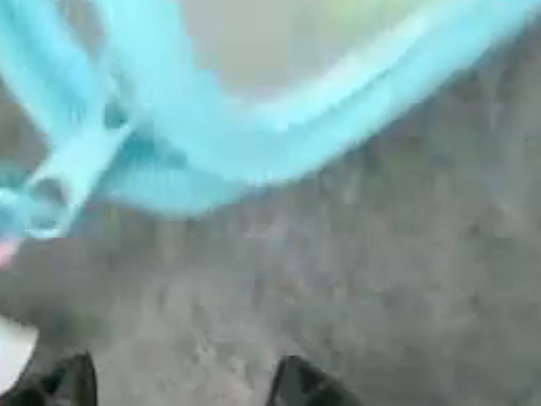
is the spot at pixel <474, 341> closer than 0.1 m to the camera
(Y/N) N
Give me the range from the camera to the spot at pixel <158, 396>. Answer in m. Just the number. 0.229
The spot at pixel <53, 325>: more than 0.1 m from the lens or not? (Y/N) Y
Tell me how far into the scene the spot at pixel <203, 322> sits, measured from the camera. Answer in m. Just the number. 0.232
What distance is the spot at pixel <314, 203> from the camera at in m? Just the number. 0.239
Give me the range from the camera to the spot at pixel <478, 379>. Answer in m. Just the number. 0.245
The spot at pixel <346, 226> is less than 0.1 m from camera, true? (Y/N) N
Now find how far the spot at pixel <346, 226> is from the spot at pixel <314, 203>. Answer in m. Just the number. 0.010
